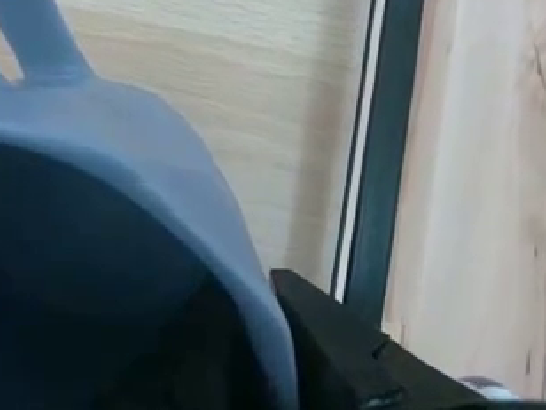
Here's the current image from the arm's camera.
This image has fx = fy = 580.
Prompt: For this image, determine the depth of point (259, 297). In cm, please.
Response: 7.9 centimeters

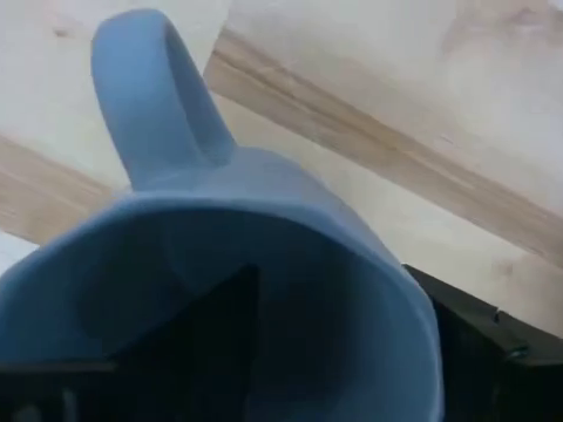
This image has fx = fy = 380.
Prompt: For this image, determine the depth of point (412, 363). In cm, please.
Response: 7.9 centimeters

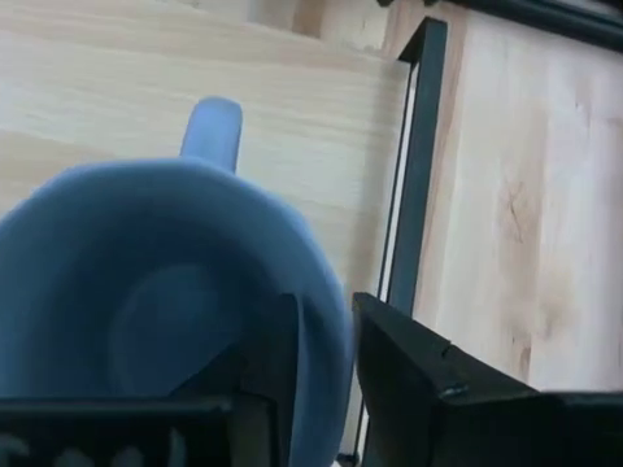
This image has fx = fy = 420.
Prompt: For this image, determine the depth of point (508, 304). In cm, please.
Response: 37.4 centimeters

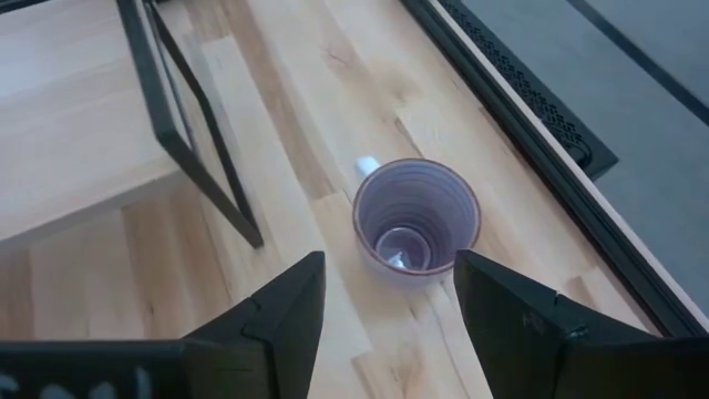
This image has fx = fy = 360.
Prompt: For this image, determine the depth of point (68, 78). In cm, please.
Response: 24.0 centimeters

